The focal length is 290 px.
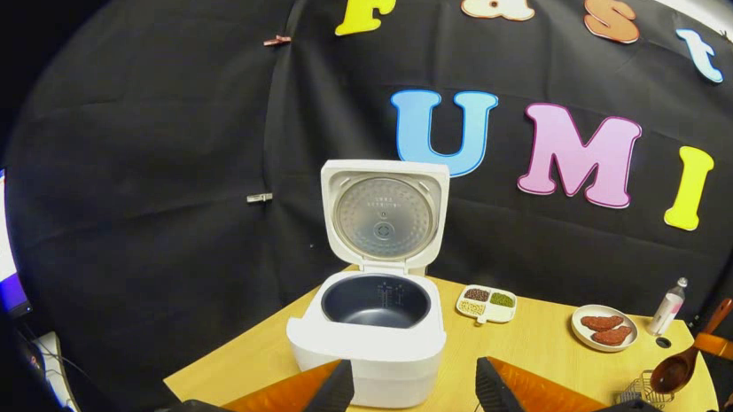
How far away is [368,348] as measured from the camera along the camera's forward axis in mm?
312

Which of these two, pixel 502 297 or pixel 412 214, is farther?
pixel 502 297

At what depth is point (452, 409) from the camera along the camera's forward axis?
321 millimetres

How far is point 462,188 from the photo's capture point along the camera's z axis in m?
0.784

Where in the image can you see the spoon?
[683,357]

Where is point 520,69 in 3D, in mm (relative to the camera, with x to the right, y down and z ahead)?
(412, -462, 636)

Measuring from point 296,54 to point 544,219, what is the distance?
1.089m

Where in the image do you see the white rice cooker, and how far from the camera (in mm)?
(373, 348), 312 mm

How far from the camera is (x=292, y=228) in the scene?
1.090 metres

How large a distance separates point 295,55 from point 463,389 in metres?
1.256

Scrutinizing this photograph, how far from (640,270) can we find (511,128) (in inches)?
25.08

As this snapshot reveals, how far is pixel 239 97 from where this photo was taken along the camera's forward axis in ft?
2.952

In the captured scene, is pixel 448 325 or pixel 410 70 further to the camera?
pixel 410 70

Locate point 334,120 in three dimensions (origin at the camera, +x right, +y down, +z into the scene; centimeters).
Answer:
(-11.6, -33.3, 92.6)

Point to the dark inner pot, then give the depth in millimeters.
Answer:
(377, 301), 575 millimeters

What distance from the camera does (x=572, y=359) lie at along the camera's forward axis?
390mm

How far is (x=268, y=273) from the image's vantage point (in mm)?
1128

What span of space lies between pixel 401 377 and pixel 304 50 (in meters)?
1.155

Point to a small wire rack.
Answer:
(640, 392)

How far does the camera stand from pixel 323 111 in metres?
0.934

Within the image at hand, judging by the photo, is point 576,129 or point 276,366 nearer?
point 276,366
